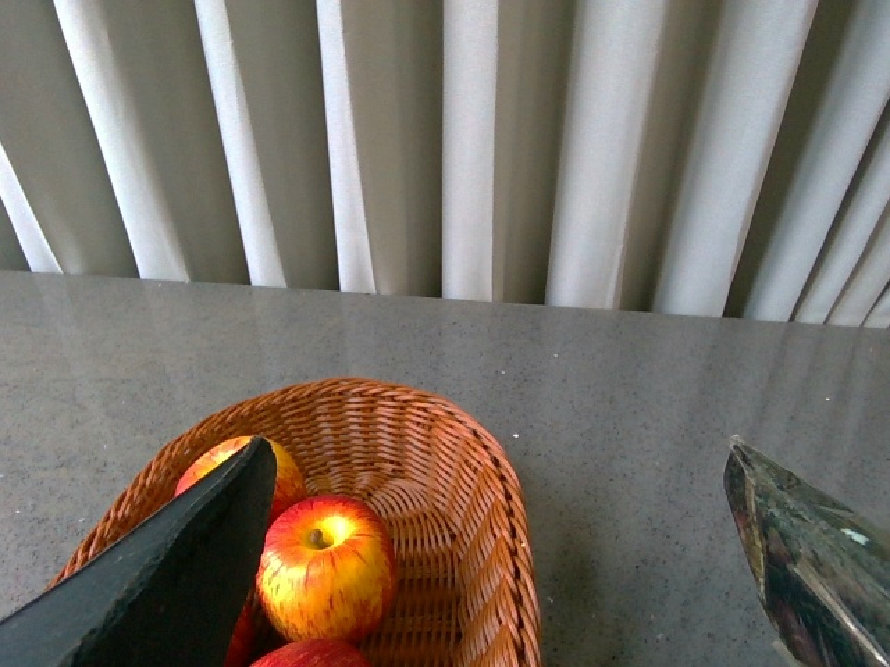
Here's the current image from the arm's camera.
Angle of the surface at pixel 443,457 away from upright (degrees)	18°
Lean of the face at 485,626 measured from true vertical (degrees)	21°
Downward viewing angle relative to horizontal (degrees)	30°
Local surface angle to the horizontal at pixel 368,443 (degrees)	70°
